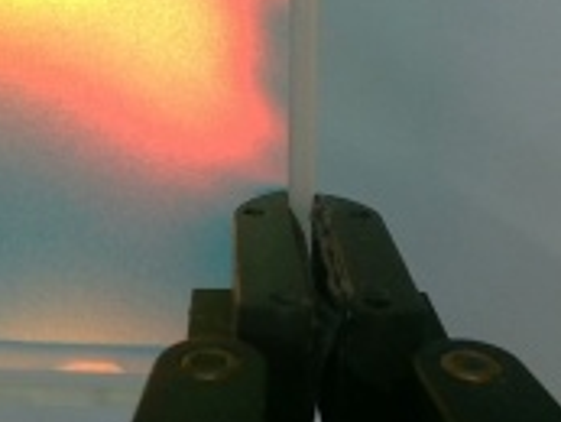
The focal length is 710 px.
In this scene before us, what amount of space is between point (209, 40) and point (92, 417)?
0.10m

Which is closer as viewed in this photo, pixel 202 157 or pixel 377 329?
pixel 377 329

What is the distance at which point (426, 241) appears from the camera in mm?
181

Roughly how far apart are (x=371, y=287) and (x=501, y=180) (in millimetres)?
111

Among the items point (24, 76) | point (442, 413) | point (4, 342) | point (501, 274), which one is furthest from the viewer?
point (501, 274)

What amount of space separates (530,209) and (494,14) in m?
0.05

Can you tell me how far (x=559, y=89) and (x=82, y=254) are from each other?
126 millimetres

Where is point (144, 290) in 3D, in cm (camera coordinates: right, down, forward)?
(-2.9, 1.7, 14.9)

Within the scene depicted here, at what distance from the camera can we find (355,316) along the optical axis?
0.08 m

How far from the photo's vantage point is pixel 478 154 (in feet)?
0.60

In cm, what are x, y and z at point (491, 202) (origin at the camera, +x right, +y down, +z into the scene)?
(5.3, -0.2, 18.1)

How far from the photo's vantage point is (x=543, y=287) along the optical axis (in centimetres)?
17.7

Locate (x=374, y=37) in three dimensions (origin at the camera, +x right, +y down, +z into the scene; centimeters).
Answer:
(2.5, -4.7, 19.2)

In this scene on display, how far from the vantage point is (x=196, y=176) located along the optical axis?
14.0cm

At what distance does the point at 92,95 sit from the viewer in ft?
0.44

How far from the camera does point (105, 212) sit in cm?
14.2

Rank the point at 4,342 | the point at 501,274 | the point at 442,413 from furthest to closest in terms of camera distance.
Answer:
the point at 501,274, the point at 4,342, the point at 442,413

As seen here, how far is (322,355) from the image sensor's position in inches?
3.22

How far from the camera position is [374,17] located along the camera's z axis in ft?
0.63

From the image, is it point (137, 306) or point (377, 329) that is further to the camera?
point (137, 306)

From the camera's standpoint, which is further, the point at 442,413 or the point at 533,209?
the point at 533,209

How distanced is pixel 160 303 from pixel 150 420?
0.286ft

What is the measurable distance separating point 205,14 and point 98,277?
0.06 metres
